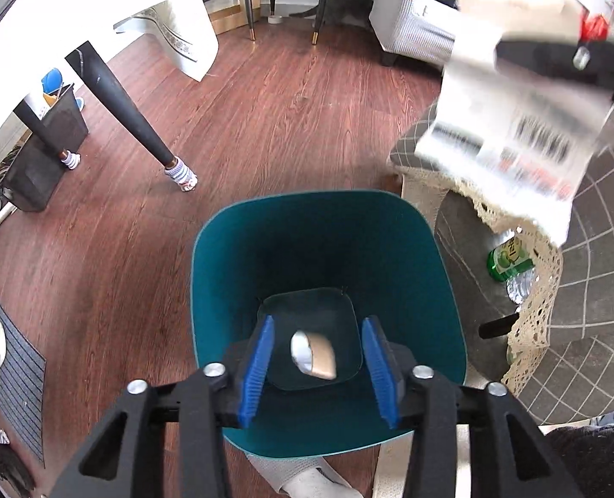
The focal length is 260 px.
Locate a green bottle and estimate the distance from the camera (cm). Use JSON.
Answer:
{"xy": [510, 262], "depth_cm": 33.5}

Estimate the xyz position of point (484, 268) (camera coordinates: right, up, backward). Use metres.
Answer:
(0.315, -0.034, -0.389)

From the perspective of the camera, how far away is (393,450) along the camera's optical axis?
371 mm

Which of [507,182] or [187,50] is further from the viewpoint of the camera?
[187,50]

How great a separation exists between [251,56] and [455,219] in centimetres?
99.5

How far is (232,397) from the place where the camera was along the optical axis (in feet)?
0.232

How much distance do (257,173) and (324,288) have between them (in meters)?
0.314

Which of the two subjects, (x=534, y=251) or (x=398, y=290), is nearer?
(x=534, y=251)

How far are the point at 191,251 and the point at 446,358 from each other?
1.607ft

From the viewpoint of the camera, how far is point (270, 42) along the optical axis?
919 millimetres

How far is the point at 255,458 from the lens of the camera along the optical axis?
0.332 m

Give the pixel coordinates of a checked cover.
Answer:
(595, 270)

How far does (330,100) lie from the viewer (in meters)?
0.731

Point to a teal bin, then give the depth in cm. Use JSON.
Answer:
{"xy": [318, 236], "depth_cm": 32.0}

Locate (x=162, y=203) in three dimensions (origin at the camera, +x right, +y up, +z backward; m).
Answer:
(-0.344, 0.110, -0.551)

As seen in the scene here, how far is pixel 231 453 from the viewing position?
358 millimetres

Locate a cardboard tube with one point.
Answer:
(315, 355)

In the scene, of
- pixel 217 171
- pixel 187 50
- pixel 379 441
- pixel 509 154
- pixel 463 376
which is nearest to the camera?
pixel 509 154

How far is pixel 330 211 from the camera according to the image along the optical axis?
0.886ft

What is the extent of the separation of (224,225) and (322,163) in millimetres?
440

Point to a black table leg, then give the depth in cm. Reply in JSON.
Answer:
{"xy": [147, 134], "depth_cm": 38.1}

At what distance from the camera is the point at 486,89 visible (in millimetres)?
77
